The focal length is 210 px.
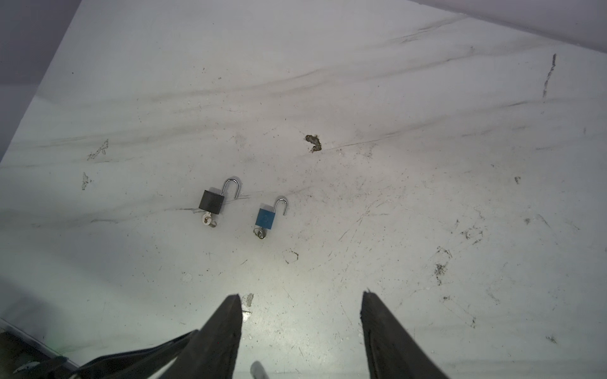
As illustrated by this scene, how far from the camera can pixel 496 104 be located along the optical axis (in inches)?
12.86

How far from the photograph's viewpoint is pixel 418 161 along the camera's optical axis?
12.78 inches

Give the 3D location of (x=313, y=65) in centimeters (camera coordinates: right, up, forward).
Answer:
(2.3, 18.7, 35.9)

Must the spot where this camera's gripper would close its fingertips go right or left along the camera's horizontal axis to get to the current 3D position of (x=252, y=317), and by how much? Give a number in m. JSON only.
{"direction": "left", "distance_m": 0.069}

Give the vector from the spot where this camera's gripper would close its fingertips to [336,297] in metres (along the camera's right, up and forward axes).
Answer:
(0.055, -0.105, 0.214)

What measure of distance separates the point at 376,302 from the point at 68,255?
0.49m

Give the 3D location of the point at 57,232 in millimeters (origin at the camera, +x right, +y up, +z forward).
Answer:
(-407, -77, 356)

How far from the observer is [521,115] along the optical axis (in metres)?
0.32

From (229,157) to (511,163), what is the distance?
1.406 feet

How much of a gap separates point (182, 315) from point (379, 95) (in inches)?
17.43

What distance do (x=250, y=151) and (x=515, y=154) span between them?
0.40 metres

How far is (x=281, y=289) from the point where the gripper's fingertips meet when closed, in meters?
0.24

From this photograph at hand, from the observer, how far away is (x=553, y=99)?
0.32 metres

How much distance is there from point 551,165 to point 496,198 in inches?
3.61

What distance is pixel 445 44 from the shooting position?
0.34m

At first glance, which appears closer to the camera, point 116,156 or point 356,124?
point 356,124

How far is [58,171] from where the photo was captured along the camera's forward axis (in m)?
0.37

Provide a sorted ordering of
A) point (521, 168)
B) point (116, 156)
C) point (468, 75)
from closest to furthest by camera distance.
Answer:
point (521, 168) < point (468, 75) < point (116, 156)

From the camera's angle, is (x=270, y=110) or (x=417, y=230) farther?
(x=270, y=110)

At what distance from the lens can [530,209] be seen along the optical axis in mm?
304

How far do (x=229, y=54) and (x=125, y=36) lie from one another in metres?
0.21

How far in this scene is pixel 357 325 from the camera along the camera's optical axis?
0.988ft

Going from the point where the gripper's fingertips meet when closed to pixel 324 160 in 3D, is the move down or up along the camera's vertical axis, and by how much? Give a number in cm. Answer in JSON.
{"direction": "up", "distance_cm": 8.4}

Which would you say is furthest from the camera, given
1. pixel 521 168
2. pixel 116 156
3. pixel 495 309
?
pixel 116 156

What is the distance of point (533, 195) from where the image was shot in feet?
1.00

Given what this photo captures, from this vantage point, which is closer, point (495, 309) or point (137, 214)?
point (495, 309)

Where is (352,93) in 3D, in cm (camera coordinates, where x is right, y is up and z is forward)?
(8.7, 13.8, 34.7)
